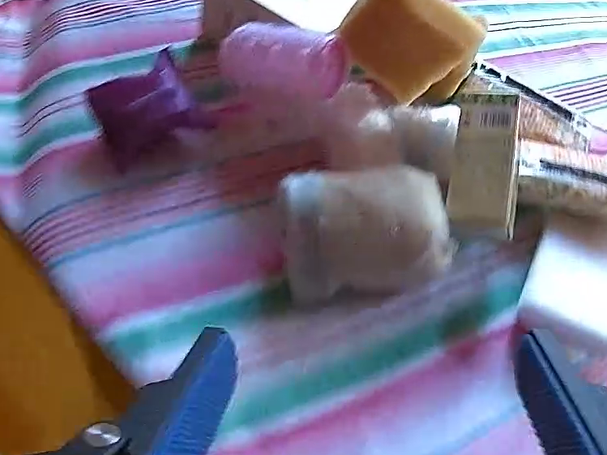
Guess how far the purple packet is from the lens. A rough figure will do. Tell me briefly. The purple packet sits about 9in away.
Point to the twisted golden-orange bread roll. I don't see the twisted golden-orange bread roll anywhere in the frame.
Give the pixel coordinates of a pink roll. (277,64)
